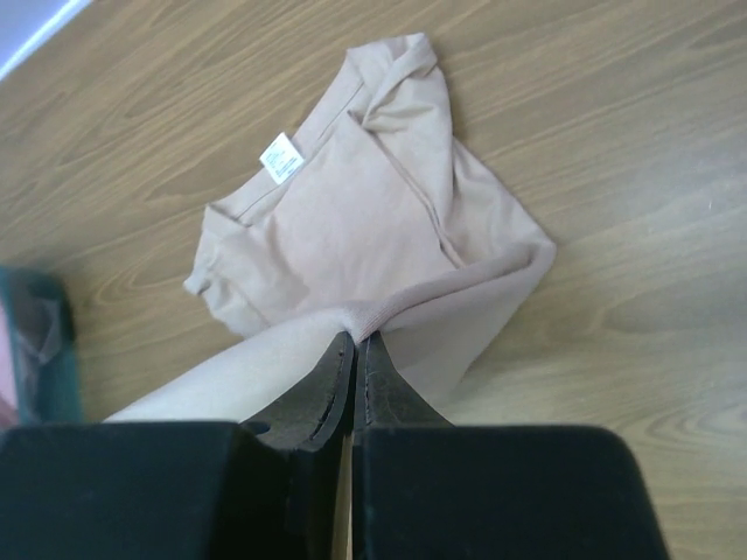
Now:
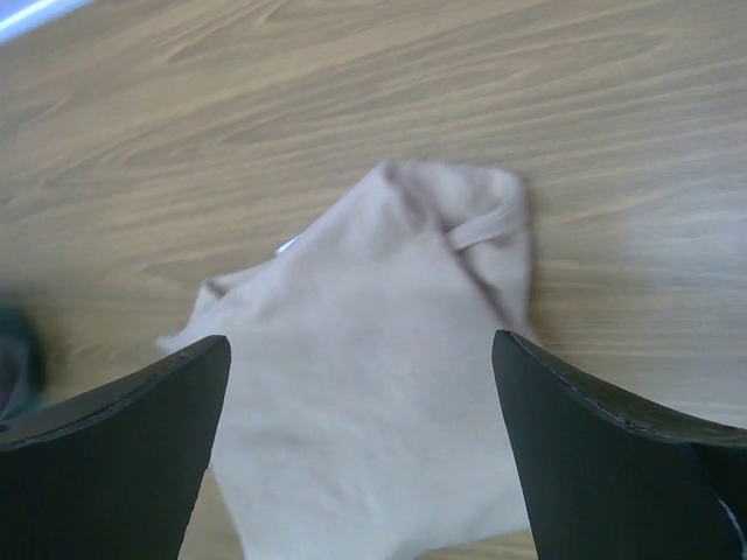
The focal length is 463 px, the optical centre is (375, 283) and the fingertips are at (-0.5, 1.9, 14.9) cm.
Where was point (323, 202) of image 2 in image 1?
[282, 82]
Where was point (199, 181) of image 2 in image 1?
[185, 106]
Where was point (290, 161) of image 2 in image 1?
[252, 62]
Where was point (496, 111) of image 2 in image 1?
out of view
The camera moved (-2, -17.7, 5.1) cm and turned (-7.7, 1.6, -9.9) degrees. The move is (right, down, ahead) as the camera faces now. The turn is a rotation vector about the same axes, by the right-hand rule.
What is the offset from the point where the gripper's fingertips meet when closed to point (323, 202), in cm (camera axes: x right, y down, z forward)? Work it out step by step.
Match in image 1: (282, 82)
Lens distortion: small
With the camera's turn undone = (282, 82) rotated by (7.7, -1.6, 9.9) degrees = (306, -14)
Shift in y = -14 - 202 = -216 px
Pixels from centre = -14 - 283 = -297 px
Depth = (focal length * move down - pixels from centre * move ahead) / shift = (463 * (-17.7) - (-297) * 5.1) / (-216) = (-8195.1 - (-1514.7)) / (-216) = -6680.4 / (-216) = 30.9 cm
Right of the camera = (x - centre x) * depth / focal length = (323 - 375) * 30.9 / 463 = -3.5 cm
Down from the camera = (y - centre y) * depth / focal length = (202 - 283) * 30.9 / 463 = -5.4 cm
Offset = (right, down, depth) - fingertips = (-3.5, -5.4, 30.9) - (-0.5, 1.9, 14.9) = (-3.0, -7.3, 16.0) cm
Between the fingers? no
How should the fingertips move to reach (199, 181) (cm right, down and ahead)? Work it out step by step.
Match in image 1: (185, 106)
Lens distortion: small
With the camera's turn undone = (185, 106) rotated by (7.7, -1.6, 9.9) degrees = (198, -7)
Shift in y = -7 - 181 = -188 px
Pixels from centre = -7 - 283 = -290 px
Depth = (focal length * move down - pixels from centre * move ahead) / shift = (463 * (-17.7) - (-290) * 5.1) / (-188) = (-8195.1 - (-1479)) / (-188) = -6716.1 / (-188) = 35.7 cm
Right of the camera = (x - centre x) * depth / focal length = (199 - 375) * 35.7 / 463 = -13.6 cm
Down from the camera = (y - centre y) * depth / focal length = (181 - 283) * 35.7 / 463 = -7.9 cm
Offset = (right, down, depth) - fingertips = (-13.6, -7.9, 35.7) - (-0.5, 1.9, 14.9) = (-13.1, -9.8, 20.8) cm
Between the fingers? no
